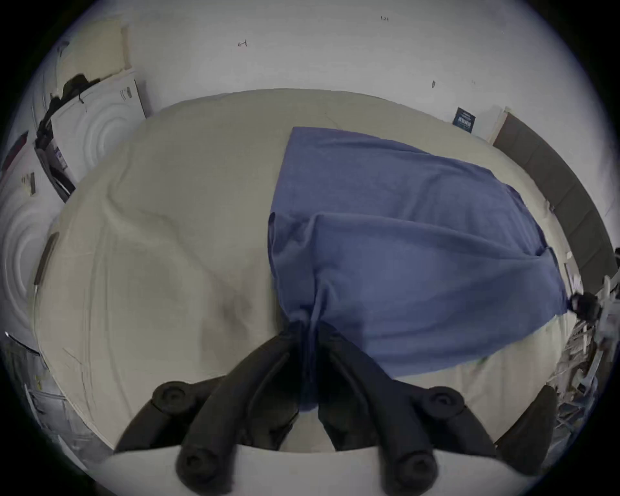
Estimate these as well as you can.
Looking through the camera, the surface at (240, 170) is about 8 inches away.
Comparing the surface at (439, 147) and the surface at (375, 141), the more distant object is the surface at (439, 147).
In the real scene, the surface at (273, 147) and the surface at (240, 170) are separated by 3 inches, point to point.
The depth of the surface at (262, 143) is 10 inches.
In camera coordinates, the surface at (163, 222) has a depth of 6 inches.
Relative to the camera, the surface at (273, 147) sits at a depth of 9 inches.
